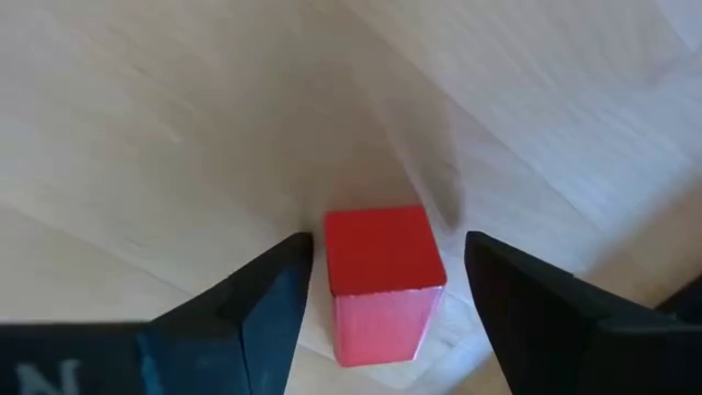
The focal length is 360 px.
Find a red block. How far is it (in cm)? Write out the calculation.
Location: (384, 261)
Opposite edges: (332, 290), (445, 280)
Apparent size = sqrt((445 - 332)**2 + (290 - 280)**2) = 113 px
True size ~ 2.8 cm
Depth = focal length * true size / apparent size = 360 * 2.8 / 113 = 8.9 cm
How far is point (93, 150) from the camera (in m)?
0.08
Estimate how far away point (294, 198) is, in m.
0.10
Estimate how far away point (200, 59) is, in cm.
7.8
